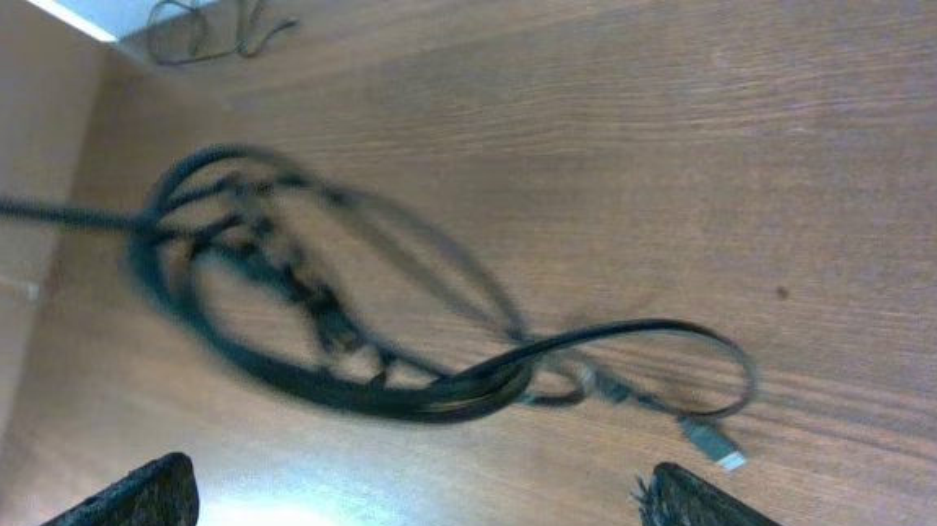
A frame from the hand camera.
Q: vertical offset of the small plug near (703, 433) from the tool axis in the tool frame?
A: 12.1 centimeters down
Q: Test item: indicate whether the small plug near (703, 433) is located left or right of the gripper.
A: right
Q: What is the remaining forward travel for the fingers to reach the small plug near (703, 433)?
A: about 16.1 centimeters
